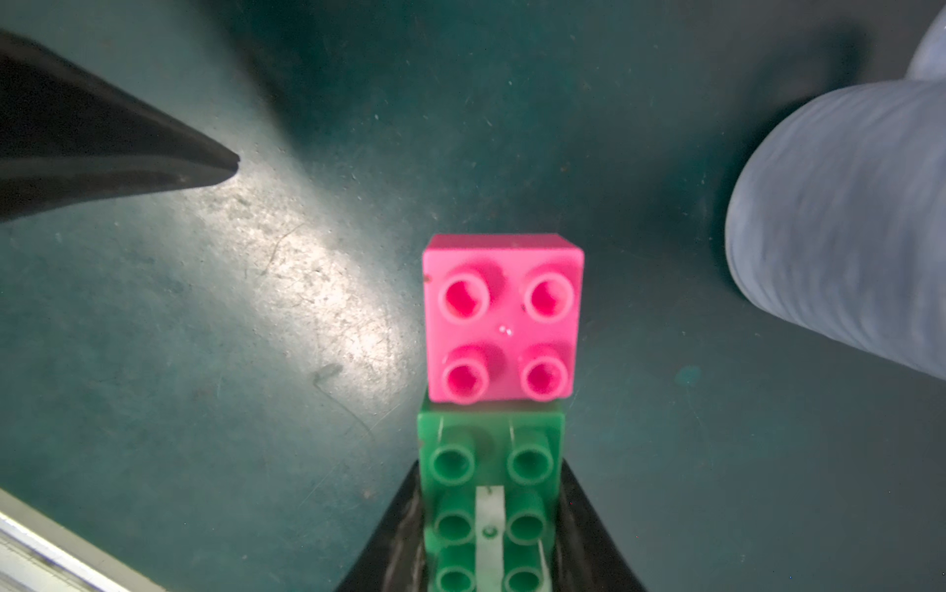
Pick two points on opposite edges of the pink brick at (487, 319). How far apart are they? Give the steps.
True size ~ 3.1 cm
Opposite edges: (425, 319), (578, 319)
Size in the image = 578 - 425 = 153 px
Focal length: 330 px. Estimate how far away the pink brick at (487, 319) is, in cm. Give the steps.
Depth = focal length * true size / size in the image = 330 * 3.1 / 153 = 6.7 cm
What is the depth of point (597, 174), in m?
0.159
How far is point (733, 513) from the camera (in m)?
0.225
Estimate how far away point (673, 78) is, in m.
0.149
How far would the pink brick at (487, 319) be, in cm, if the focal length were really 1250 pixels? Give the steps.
Depth = focal length * true size / size in the image = 1250 * 3.1 / 153 = 25.3 cm
